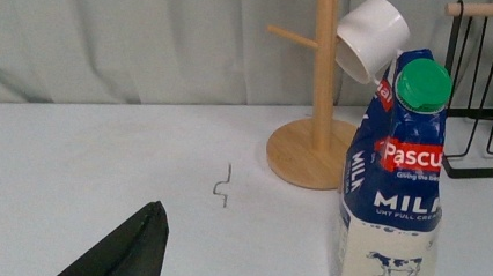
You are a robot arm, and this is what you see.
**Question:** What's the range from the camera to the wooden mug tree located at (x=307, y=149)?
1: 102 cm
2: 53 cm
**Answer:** 2

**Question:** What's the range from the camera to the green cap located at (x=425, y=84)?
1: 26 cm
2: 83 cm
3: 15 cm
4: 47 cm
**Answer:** 1

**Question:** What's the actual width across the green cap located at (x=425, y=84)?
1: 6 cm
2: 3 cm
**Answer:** 2

